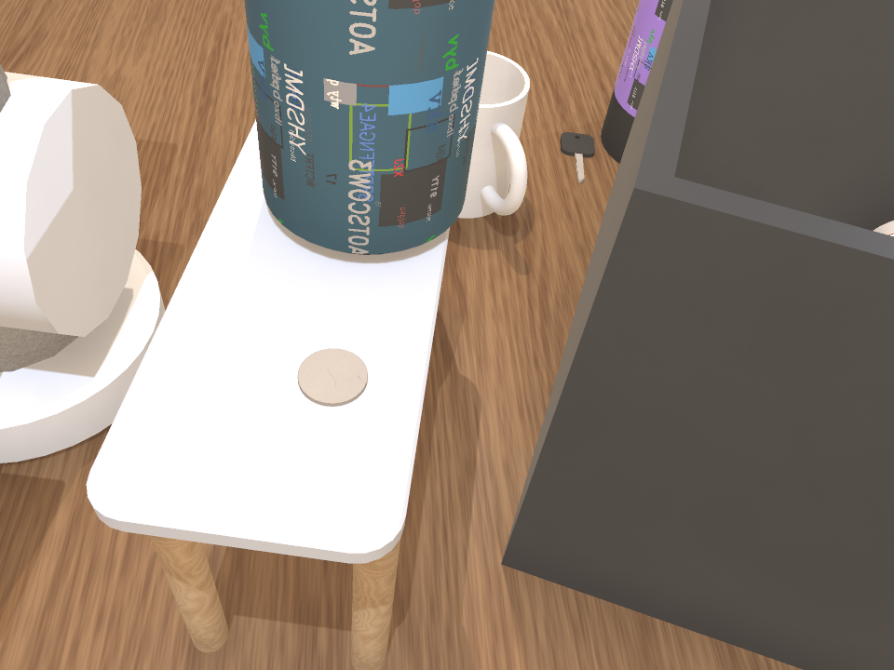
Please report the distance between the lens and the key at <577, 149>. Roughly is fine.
Roughly 58 cm.
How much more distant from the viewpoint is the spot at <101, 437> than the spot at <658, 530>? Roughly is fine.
Something like 8 cm.
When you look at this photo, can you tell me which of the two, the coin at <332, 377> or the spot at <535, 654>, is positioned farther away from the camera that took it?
The spot at <535, 654> lies farther out.
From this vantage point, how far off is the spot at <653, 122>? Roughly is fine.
22 cm from the camera.
